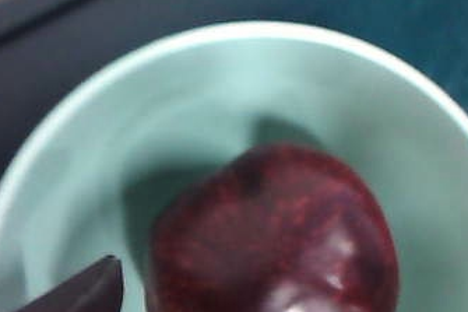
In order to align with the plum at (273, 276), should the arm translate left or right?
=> left
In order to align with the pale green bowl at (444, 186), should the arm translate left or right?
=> right
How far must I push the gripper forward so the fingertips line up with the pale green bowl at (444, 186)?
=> 4.3 centimetres
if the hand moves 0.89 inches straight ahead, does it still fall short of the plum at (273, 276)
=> no
